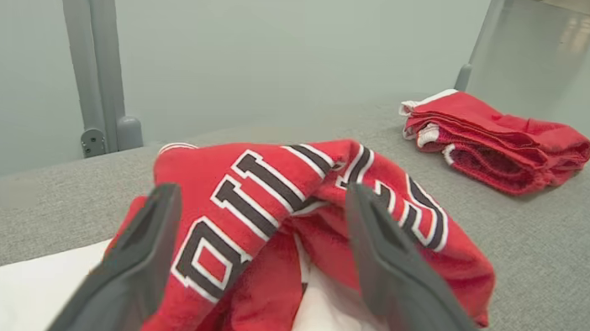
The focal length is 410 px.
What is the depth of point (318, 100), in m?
0.937
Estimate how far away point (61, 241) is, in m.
0.273
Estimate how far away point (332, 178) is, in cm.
17.2
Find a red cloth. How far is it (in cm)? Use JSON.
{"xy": [518, 152], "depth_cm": 35.7}
